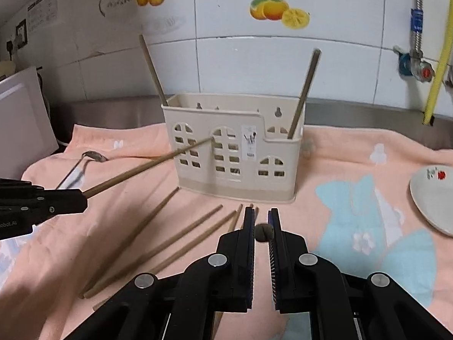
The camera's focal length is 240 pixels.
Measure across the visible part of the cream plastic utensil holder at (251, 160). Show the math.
Real size ≈ 15.2 cm
Opposite edges: (229, 197), (234, 94)
Size in the image = √((234 - 229)² + (197 - 94)²) = 103 px
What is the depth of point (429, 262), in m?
0.23
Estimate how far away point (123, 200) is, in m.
0.34
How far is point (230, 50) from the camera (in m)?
0.38
